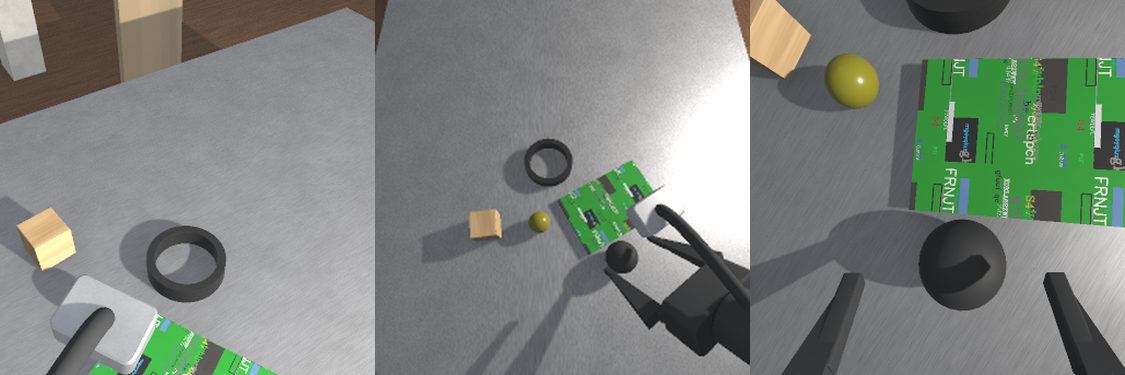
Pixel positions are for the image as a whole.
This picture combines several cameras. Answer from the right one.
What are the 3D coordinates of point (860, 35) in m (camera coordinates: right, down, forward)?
(-0.066, -0.133, 0.230)

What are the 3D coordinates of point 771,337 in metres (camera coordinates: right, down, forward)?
(-0.136, 0.125, 0.221)

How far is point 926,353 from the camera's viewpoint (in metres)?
0.19

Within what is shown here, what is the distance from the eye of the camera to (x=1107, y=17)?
7.45 inches

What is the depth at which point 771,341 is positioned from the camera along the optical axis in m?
0.22

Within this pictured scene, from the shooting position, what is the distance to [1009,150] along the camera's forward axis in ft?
0.60

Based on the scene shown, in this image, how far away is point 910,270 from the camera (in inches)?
7.96

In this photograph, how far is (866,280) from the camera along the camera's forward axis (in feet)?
0.69

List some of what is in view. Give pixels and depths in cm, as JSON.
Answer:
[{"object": "book", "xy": [1043, 140], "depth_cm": 17.9}, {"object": "cube", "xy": [753, 27], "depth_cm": 19.7}, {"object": "ball", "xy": [962, 265], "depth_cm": 13.9}]

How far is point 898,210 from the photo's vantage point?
0.685 feet

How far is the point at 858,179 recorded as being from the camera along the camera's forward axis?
0.22m
